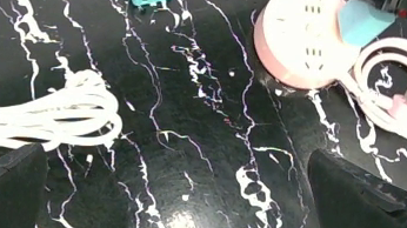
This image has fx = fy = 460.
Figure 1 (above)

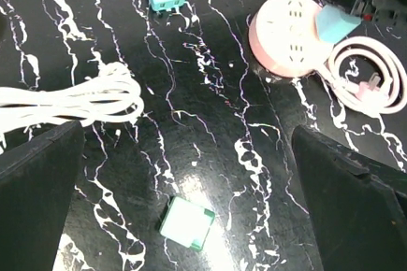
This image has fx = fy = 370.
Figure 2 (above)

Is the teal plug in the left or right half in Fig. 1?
right
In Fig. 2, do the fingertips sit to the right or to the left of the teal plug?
left
